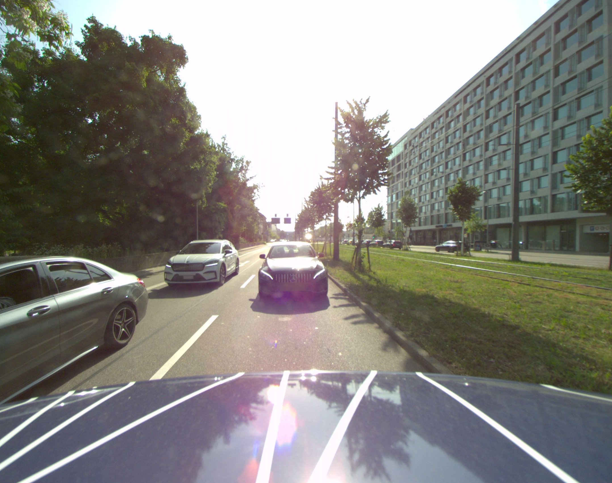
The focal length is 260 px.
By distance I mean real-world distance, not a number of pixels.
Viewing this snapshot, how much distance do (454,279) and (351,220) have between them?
174 feet

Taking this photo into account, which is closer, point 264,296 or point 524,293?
point 264,296

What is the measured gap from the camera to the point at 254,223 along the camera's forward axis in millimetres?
59270

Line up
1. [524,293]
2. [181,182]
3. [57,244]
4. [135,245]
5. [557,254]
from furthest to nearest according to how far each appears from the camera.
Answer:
[557,254]
[181,182]
[135,245]
[57,244]
[524,293]

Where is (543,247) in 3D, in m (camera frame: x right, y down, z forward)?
(33.65, 0.84, 39.72)

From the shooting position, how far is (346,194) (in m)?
11.5

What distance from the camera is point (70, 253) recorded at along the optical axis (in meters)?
8.96

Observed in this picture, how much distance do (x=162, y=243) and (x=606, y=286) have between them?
2176 centimetres

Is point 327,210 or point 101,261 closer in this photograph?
point 101,261

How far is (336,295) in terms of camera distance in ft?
24.6

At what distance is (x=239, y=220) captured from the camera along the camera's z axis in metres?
45.3

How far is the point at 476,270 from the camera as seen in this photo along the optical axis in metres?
12.9

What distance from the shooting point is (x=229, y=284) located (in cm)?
960

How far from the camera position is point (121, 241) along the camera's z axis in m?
13.1

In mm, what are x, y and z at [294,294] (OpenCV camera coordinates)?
(-316, 1269, 6181)

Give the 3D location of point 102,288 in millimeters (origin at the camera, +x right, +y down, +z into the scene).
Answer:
(-2960, 680, 3499)

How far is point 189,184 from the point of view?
16.7m

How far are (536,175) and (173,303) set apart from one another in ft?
162

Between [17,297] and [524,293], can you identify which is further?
[524,293]

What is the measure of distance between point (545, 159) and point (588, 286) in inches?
1551

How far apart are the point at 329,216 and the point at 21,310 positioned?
19764 mm

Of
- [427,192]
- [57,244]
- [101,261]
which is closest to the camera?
[57,244]

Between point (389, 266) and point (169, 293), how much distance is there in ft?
36.3
